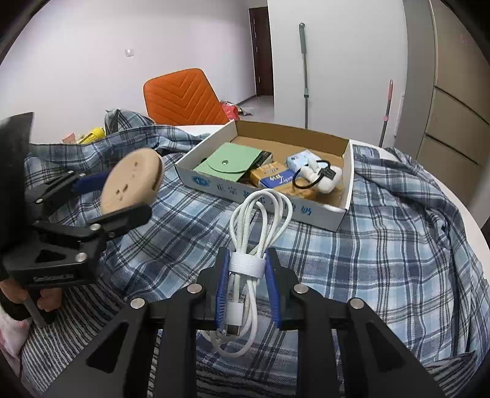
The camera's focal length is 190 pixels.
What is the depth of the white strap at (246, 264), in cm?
11.8
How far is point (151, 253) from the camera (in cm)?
20.1
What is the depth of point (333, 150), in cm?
31.3
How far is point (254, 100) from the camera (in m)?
3.472
